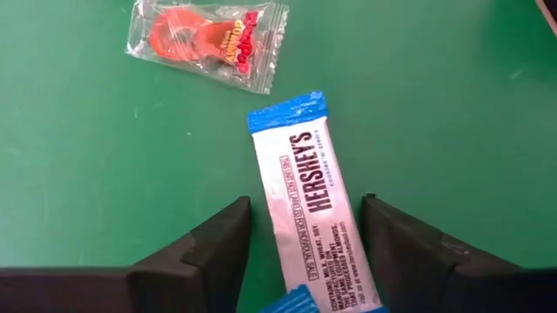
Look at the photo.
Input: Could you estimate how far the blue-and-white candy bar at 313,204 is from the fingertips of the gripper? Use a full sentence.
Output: The distance from the fingertips to the blue-and-white candy bar at 313,204 is 12 mm.
